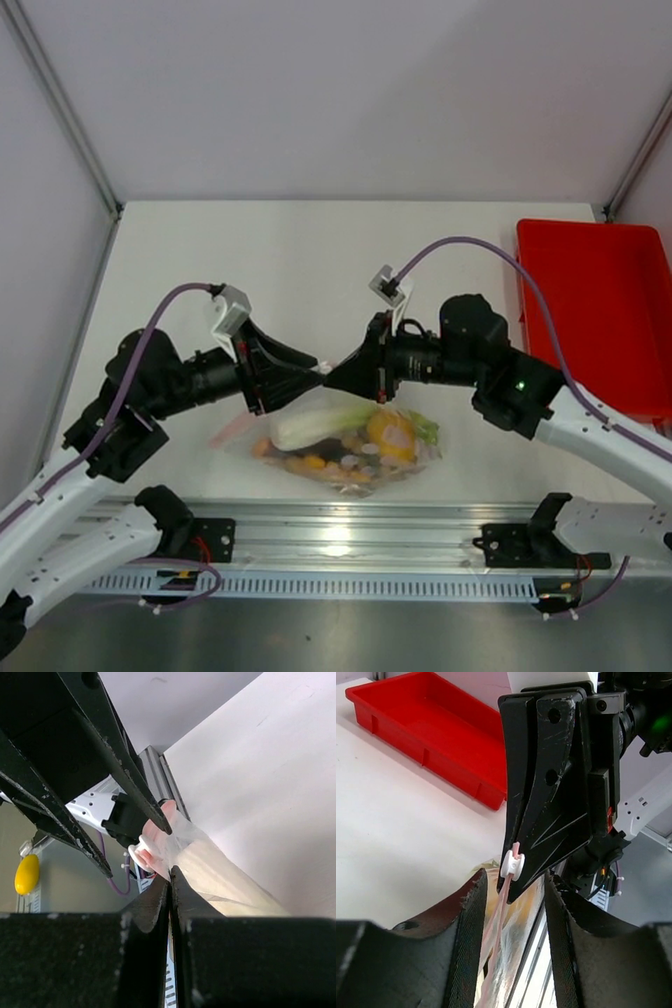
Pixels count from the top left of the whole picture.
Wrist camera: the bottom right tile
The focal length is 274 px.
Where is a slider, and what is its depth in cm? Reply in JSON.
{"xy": [512, 862], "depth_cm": 16.8}
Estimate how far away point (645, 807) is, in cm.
48.2
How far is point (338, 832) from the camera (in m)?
0.47
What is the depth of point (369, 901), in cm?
42.4
